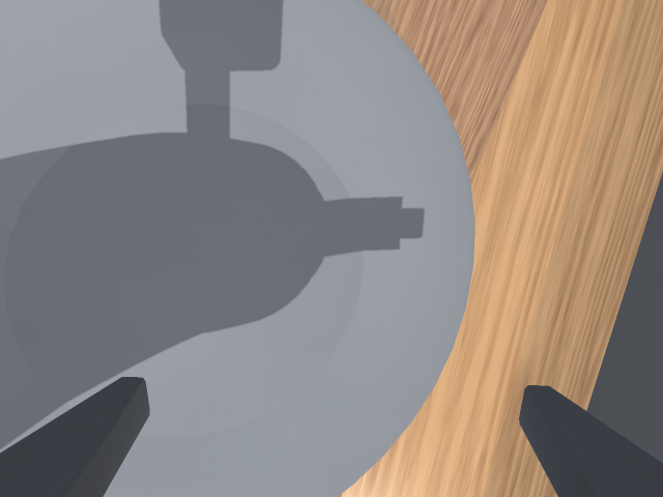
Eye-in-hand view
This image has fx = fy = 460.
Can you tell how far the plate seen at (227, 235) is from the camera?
around 20.1 cm

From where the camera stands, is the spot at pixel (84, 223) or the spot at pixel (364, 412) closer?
the spot at pixel (84, 223)

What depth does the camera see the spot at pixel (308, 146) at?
around 20.6 cm

